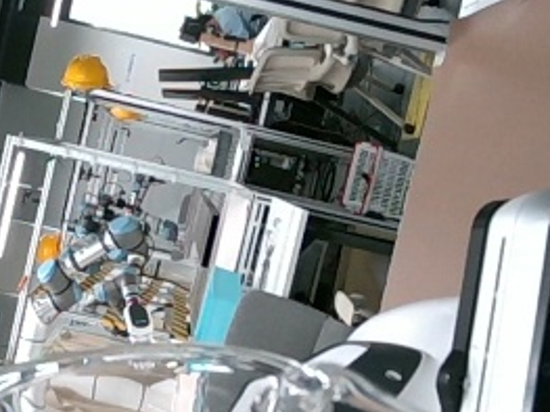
<question>How far is the point at (x=275, y=3) beyond the point at (x=461, y=379) as seen from the camera, in m? Just the number.</question>
<answer>1.067</answer>
<question>How far is the point at (x=517, y=193) beyond the point at (x=486, y=358) as seen from the camera, in m? Just the number.</question>
<answer>0.728</answer>
<question>How far is the point at (x=494, y=111) beyond the point at (x=3, y=400) as seen from the camera, in m? Just the number.</question>
<answer>0.923</answer>
<question>Measure how far the point at (x=166, y=367) and the point at (x=494, y=111) are from each other. (in m) Just the number.</question>
<answer>0.964</answer>
